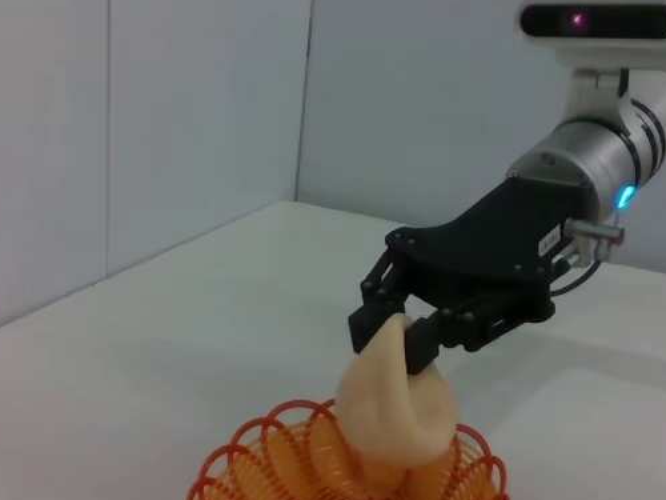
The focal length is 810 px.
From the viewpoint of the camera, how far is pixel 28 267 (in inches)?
23.72

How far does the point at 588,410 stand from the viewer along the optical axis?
57.7cm

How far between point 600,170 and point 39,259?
1.343ft

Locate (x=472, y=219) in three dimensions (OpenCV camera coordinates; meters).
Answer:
(0.068, -0.015, 0.400)

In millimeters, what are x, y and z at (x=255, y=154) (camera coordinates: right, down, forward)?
(-86, -106, 898)

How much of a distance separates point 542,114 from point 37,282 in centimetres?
56.5

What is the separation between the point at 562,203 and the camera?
401 mm

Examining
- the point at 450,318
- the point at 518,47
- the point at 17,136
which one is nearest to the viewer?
the point at 450,318

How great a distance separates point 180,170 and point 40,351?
259 mm

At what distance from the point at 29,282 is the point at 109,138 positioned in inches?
5.22

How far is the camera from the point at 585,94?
44.8 cm

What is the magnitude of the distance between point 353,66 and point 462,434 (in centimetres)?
55.8

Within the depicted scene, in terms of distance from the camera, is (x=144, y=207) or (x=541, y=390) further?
(x=144, y=207)

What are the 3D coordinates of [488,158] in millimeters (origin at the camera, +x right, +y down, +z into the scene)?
(177, -105, 937)

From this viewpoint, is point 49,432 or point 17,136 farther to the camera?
point 17,136

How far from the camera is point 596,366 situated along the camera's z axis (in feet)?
2.140

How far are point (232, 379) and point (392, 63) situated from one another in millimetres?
511

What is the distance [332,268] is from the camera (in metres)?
0.799

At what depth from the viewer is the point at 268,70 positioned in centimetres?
88.1

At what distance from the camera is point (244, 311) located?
0.670 m

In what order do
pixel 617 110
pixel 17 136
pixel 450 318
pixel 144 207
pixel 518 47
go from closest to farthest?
pixel 450 318
pixel 617 110
pixel 17 136
pixel 144 207
pixel 518 47

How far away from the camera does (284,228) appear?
2.977ft
